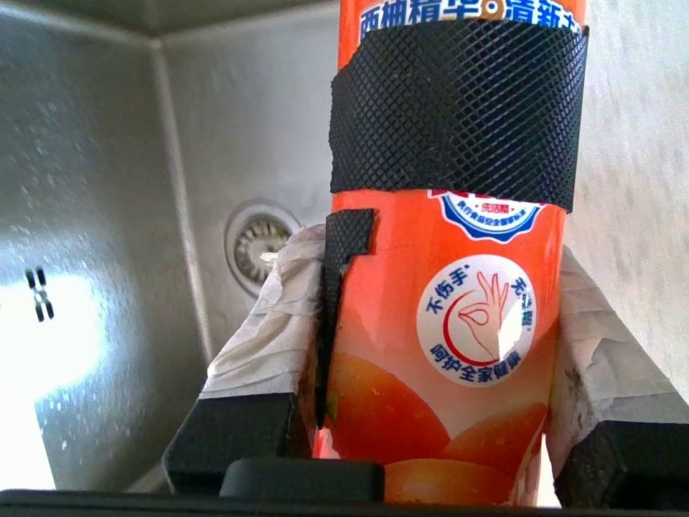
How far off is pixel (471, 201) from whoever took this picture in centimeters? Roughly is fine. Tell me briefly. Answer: Maybe 9 centimeters.
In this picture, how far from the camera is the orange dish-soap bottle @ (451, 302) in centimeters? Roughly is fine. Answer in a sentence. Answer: The depth is 9 centimeters.
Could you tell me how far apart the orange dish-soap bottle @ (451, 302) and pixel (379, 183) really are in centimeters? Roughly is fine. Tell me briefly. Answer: Estimated: 3 centimeters.
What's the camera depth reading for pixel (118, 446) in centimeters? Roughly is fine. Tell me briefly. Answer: Around 52 centimeters.
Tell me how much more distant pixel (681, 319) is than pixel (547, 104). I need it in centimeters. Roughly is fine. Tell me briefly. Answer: Around 8 centimeters deeper.
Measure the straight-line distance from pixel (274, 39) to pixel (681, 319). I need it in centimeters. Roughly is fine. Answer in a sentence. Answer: I get 43 centimeters.
